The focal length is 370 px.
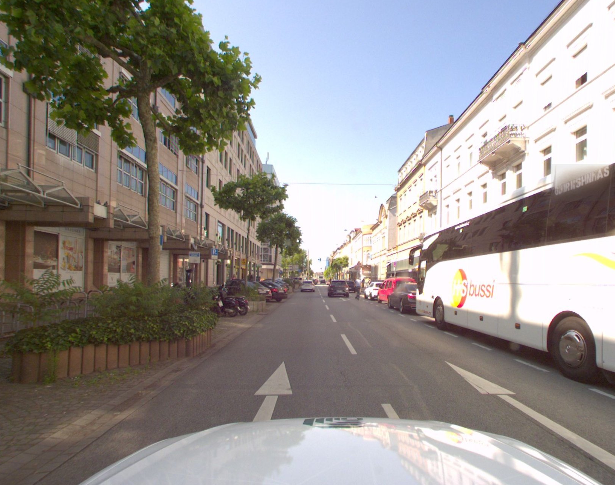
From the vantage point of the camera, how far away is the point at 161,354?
6.99 meters

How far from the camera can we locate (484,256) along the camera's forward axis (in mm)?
8601

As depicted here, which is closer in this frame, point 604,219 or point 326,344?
point 604,219

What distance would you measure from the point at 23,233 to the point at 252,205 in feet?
30.7

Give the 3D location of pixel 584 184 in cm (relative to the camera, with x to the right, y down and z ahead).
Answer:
(452, -93, 582)

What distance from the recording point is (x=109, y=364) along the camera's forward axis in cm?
628

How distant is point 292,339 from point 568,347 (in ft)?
20.1

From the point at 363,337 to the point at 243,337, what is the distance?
330 cm

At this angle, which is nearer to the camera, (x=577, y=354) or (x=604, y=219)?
(x=604, y=219)

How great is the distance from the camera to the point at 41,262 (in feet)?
54.0

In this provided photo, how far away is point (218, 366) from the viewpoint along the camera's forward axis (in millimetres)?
6527

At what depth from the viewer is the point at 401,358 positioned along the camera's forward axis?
6.93m

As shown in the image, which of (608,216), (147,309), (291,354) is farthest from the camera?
(291,354)

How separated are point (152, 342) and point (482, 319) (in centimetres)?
724

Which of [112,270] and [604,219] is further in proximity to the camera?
[112,270]

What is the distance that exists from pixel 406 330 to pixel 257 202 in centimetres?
1155

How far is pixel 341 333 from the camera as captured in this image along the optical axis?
1041 centimetres

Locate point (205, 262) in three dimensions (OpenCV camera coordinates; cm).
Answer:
(-1076, 217, 3977)

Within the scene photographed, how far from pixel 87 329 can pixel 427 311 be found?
33.5 feet

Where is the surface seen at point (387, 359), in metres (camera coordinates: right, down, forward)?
(1.58, 2.26, 6.89)

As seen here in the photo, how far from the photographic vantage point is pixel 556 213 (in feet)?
20.7

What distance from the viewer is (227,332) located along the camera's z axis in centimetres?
1089

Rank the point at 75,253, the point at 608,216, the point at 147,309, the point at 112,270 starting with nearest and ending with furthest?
1. the point at 608,216
2. the point at 147,309
3. the point at 75,253
4. the point at 112,270
